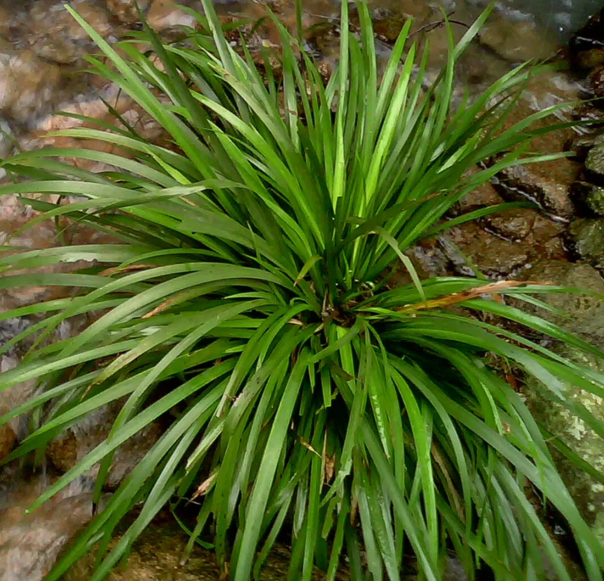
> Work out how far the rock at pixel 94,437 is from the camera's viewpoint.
Depth: 0.752m.
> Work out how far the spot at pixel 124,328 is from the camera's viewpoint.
Depth: 0.642m.
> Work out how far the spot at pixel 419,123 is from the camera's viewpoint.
Depth: 0.765m.
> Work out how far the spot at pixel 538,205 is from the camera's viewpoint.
Depth: 0.933m.
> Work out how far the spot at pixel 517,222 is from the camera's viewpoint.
Depth: 0.911m.
